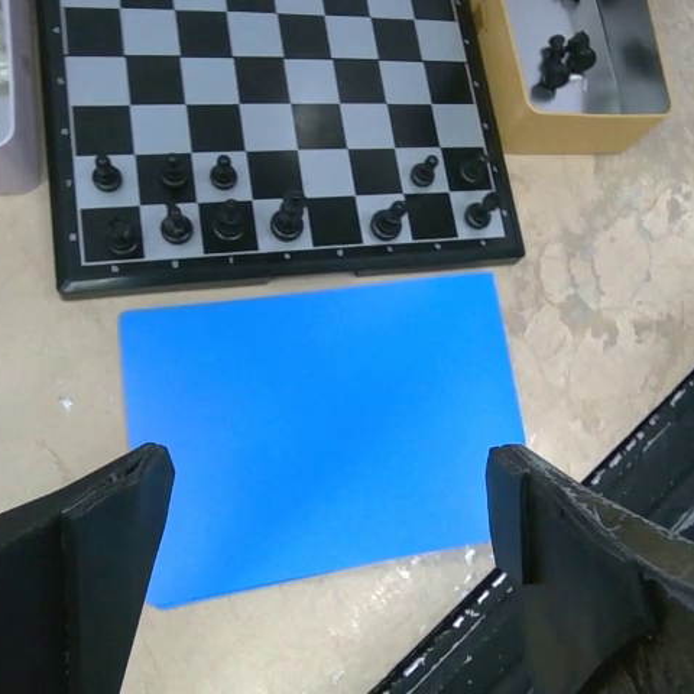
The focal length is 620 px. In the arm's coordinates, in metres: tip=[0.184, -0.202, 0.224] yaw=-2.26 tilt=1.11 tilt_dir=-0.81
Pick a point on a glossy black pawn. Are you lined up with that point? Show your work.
Glossy black pawn: at (106, 177)
Spot straight below the gripper: (265, 493)
Gap right in the image ≈ -0.095 m
Gap up in the image ≈ 0.168 m
Image right, in the arm's axes = (cos(yaw), sin(yaw)) = (cos(-2.26), sin(-2.26)) = (-0.636, -0.772)
Image up, in the arm's axes = (-sin(yaw), cos(yaw)) = (0.772, -0.636)
Move = gap right × image right + gap up × image up = -0.095 × (-0.636, -0.772) + 0.168 × (0.772, -0.636) = (0.190, -0.034) m
New position = tip + move = (0.184, -0.202) + (0.190, -0.034) = (0.374, -0.236) m
Distance to move = √(0.190² + (-0.034)²) = 0.193 m
Lined up (within 0.02 m)? 0.193 ≥ 0.02, so no
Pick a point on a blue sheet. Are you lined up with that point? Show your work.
Blue sheet: at (323, 401)
Spot straight below the gripper: (265, 493)
Gap right in the image ≈ 0.031 m
Gap up in the image ≈ 0.052 m
Image right, in the arm's axes = (cos(yaw), sin(yaw)) = (cos(-2.26), sin(-2.26)) = (-0.636, -0.772)
Image up, in the arm's axes = (-sin(yaw), cos(yaw)) = (0.772, -0.636)
Move = gap right × image right + gap up × image up = 0.031 × (-0.636, -0.772) + 0.052 × (0.772, -0.636) = (0.020, -0.057) m
New position = tip + move = (0.184, -0.202) + (0.020, -0.057) = (0.204, -0.259) m
Distance to move = √(0.020² + (-0.057)²) = 0.060 m
Lined up (within 0.02 m)? 0.060 ≥ 0.02, so no
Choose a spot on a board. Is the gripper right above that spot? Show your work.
Board: at (327, 90)
Spot straight below the gripper: (265, 493)
Gap right in the image ≈ 0.027 m
Gap up in the image ≈ 0.249 m
Image right, in the arm's axes = (cos(yaw), sin(yaw)) = (cos(-2.26), sin(-2.26)) = (-0.636, -0.772)
Image up, in the arm's axes = (-sin(yaw), cos(yaw)) = (0.772, -0.636)
Move = gap right × image right + gap up × image up = 0.027 × (-0.636, -0.772) + 0.249 × (0.772, -0.636) = (0.175, -0.179) m
New position = tip + move = (0.184, -0.202) + (0.175, -0.179) = (0.359, -0.381) m
Distance to move = √(0.175² + (-0.179)²) = 0.250 m
Lined up (within 0.02 m)? 0.250 ≥ 0.02, so no
